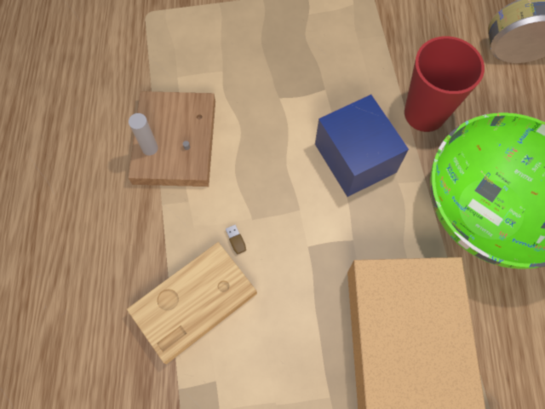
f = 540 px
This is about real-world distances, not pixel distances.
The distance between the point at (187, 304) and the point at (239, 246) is 82 millimetres.
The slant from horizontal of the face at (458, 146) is 60°.
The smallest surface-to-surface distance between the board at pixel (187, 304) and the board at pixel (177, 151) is 71 millimetres.
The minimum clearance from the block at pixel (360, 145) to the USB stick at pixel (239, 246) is 126 millimetres.
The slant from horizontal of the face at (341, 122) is 0°.
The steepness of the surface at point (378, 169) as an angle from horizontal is 90°.
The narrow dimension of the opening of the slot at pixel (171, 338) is 11 millimetres.
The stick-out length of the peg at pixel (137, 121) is 60 millimetres.
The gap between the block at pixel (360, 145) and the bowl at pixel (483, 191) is 27 millimetres.
